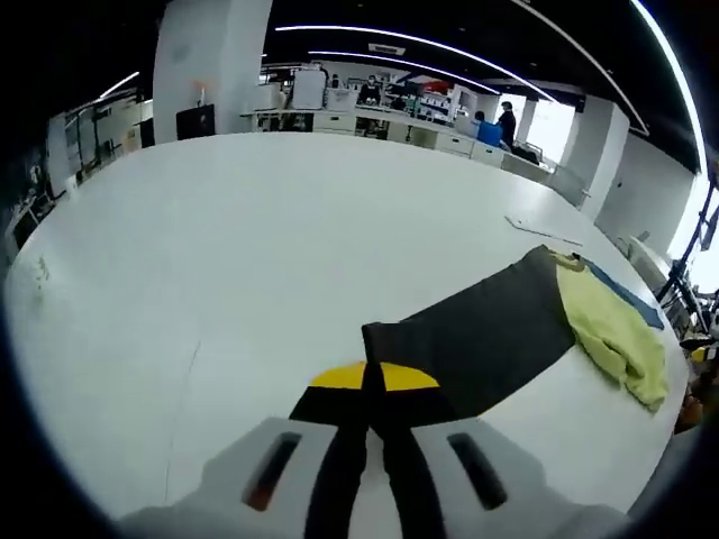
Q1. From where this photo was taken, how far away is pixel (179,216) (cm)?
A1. 27.5 centimetres

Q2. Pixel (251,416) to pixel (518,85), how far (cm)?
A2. 737.8 centimetres

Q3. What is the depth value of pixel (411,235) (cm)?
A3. 31.7 centimetres

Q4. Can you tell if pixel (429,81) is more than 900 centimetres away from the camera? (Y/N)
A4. N

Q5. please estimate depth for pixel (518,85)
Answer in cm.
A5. 398.3 centimetres

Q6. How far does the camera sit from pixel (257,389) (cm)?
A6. 13.5 centimetres

